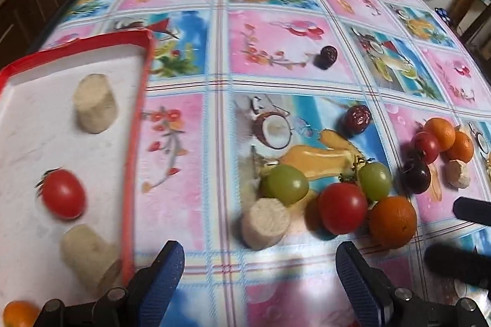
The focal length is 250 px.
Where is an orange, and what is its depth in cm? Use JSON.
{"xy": [393, 217], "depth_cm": 13.6}
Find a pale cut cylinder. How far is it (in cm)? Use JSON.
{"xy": [95, 103], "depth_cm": 13.6}
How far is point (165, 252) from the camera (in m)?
0.10
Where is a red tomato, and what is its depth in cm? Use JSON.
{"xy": [341, 201], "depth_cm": 13.7}
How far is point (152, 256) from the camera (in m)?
0.13
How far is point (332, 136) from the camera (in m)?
0.19
